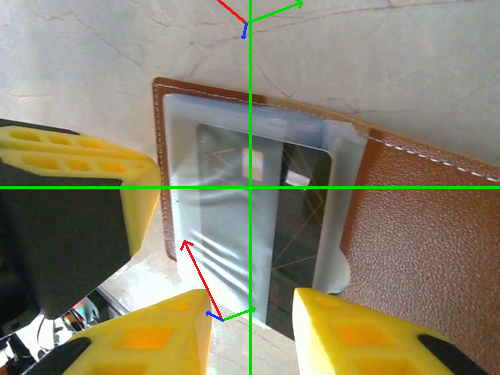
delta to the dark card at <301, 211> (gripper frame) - right by 1.8 centimetres / up by 1.6 centimetres / forward by 2.8 centimetres
